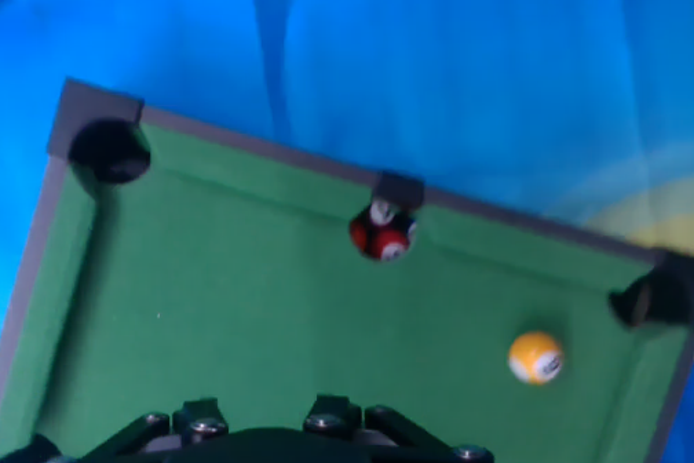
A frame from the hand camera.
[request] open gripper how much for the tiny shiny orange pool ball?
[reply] 2.6 centimeters
